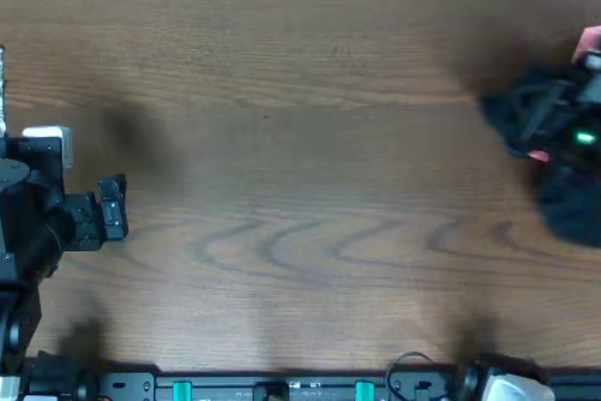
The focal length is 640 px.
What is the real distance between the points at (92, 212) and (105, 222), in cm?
3.1
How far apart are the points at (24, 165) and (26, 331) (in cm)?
13.6
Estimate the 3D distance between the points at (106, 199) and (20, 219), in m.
0.132
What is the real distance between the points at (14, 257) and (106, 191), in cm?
14.9
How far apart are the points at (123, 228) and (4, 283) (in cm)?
15.6
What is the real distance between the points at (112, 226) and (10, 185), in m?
0.163
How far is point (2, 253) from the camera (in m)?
0.516
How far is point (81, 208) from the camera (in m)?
0.634
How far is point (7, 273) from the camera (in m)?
0.524
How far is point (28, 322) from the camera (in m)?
0.514
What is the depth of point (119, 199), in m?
0.654
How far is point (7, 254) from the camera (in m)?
0.516
